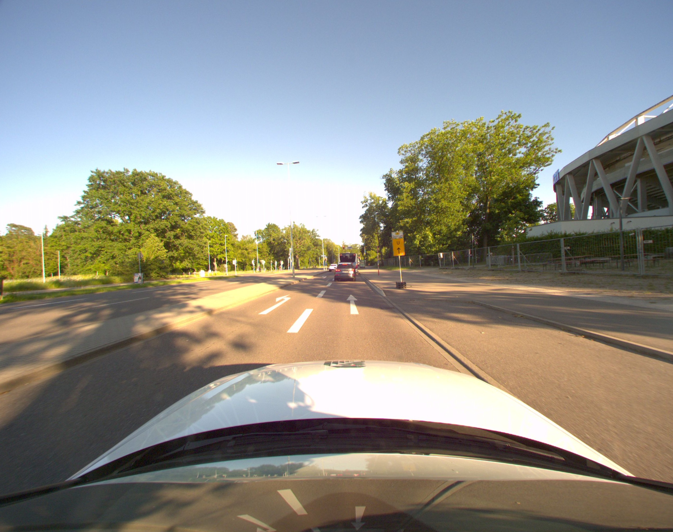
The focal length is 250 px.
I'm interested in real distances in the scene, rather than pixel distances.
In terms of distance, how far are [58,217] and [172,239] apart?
1521 cm

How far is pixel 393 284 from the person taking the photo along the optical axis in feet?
50.2

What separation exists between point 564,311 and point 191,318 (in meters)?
9.41

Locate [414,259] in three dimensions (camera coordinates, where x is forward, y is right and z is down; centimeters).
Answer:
(4310, 1260, -79)

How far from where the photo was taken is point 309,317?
729 centimetres

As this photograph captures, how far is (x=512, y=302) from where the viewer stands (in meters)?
7.40

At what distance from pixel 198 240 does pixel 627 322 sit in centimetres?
5795

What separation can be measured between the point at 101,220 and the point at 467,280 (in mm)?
63482

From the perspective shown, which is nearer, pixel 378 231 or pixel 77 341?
pixel 77 341

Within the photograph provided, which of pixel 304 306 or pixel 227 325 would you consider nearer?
pixel 227 325

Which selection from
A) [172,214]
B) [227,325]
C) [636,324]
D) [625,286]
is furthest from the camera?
[172,214]

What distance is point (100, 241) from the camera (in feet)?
142

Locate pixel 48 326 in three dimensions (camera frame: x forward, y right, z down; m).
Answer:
(6.78, -7.90, 1.66)

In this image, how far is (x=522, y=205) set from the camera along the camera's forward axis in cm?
4056

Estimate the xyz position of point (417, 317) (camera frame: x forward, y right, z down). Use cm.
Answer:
(701, 211, 144)

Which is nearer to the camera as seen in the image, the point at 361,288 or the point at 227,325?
the point at 227,325

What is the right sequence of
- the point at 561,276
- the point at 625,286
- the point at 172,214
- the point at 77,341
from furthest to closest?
the point at 172,214 > the point at 561,276 > the point at 625,286 > the point at 77,341

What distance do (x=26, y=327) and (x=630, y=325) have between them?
13900 mm

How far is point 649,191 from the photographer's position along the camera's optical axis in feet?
191

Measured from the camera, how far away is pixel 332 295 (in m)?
12.1

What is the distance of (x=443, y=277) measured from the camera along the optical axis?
1774cm

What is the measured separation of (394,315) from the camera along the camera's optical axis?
24.4ft

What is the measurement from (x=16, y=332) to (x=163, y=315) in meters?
3.08
